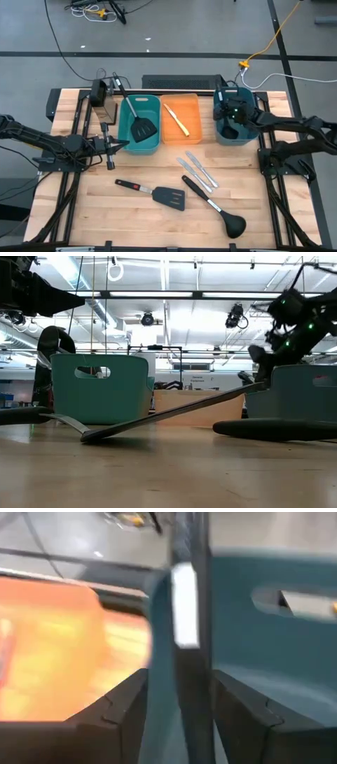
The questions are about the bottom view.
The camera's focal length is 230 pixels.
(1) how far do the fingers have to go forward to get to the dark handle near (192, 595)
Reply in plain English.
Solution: Measured along the approach axis, the fingertips are short of the dark handle near (192, 595) by 1.3cm.
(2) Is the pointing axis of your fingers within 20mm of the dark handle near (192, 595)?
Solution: No
